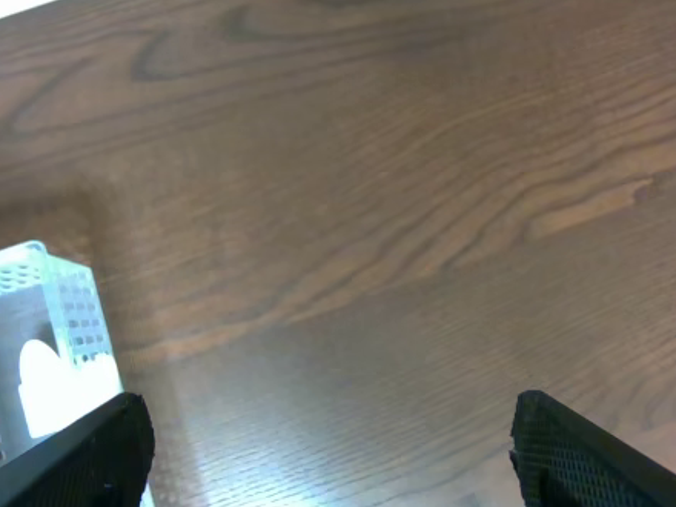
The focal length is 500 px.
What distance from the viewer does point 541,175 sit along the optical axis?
440mm

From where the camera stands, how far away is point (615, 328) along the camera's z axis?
0.427 m

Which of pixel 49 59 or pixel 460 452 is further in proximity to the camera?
pixel 49 59

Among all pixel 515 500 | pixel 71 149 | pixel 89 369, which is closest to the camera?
pixel 89 369

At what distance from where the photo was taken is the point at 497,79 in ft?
1.472

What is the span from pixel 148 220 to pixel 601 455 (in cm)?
42.2

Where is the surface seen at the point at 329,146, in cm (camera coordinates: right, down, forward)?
(-0.8, -9.5, 44.2)

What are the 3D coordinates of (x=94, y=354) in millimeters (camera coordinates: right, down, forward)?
(-193, 80, 387)

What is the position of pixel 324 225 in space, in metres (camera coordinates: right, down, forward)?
(-0.012, -0.025, 0.435)

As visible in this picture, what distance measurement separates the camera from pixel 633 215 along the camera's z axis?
1.433ft

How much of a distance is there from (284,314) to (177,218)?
127 millimetres

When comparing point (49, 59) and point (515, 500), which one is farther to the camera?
point (49, 59)

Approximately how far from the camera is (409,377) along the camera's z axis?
1.384ft

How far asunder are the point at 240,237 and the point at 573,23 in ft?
1.173

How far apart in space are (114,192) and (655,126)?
0.483 metres

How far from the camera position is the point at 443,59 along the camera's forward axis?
45.0 cm

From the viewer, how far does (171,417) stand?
0.417 metres

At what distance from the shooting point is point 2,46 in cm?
44.9

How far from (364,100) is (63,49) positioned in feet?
0.927

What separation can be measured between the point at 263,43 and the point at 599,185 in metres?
0.325

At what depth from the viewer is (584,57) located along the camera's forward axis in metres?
0.451

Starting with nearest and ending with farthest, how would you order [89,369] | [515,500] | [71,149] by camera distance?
[89,369] → [515,500] → [71,149]

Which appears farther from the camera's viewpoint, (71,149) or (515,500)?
(71,149)
